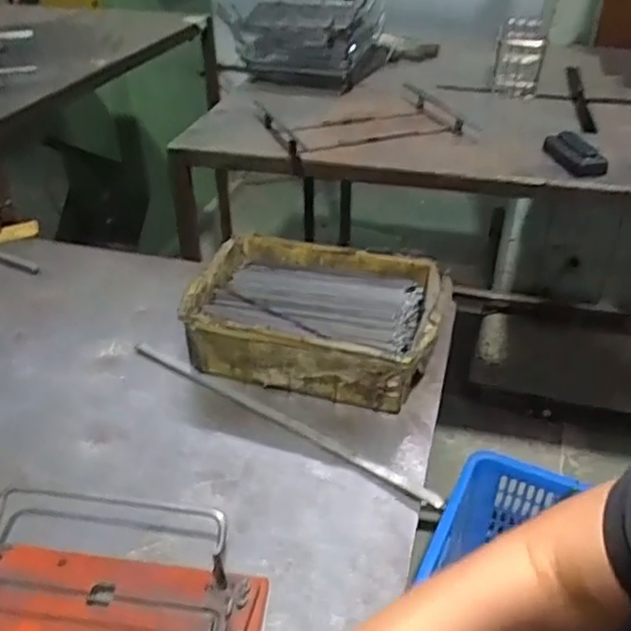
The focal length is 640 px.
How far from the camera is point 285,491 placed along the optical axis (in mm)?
552

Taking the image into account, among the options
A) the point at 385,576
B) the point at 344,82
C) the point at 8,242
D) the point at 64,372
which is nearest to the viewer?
the point at 385,576

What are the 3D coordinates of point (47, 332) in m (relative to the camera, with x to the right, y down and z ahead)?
(-0.311, 0.020, 0.744)

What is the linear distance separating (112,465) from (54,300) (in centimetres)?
31.0

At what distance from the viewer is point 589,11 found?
1186mm

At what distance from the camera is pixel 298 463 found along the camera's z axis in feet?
1.884

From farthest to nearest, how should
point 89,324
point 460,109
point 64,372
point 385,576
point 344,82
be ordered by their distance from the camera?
point 460,109 > point 344,82 > point 89,324 > point 64,372 > point 385,576

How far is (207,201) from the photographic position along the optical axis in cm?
250.3

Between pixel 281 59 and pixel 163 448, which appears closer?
pixel 163 448

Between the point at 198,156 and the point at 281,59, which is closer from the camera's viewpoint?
the point at 198,156

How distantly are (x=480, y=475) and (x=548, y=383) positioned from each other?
60.6 centimetres

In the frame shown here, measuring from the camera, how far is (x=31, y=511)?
1.742 ft

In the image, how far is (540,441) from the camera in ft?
4.956

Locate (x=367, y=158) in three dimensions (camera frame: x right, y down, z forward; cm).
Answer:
(7.2, -21.8, 88.8)

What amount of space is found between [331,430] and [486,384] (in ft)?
3.708

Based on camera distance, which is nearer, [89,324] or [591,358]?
[89,324]

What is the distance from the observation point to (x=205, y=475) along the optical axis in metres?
0.561

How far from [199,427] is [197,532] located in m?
0.115

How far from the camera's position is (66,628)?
44.0 cm

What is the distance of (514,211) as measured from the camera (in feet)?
5.134

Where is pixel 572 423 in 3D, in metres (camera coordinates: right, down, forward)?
(0.615, 0.260, 1.538)

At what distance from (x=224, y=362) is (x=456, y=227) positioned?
1.886m

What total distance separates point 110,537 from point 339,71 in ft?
2.924
